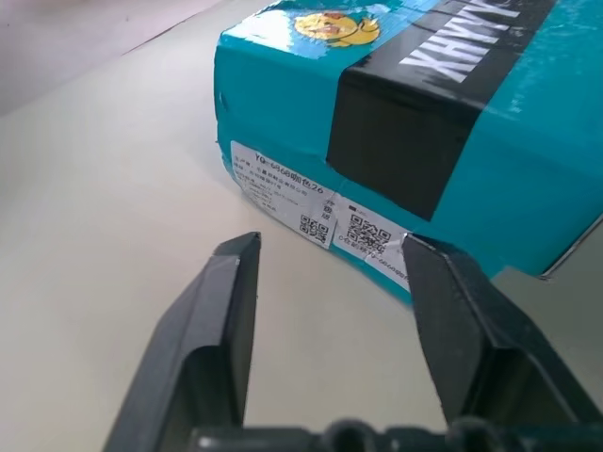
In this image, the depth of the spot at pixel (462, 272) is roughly 7.5 centimetres.
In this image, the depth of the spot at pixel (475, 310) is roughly 6.6 centimetres.
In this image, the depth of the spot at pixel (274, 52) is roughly 12.4 centimetres.
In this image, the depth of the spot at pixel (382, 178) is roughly 12.9 centimetres.
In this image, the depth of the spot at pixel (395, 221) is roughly 13.8 centimetres.
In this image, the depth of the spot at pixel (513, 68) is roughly 11.3 centimetres.
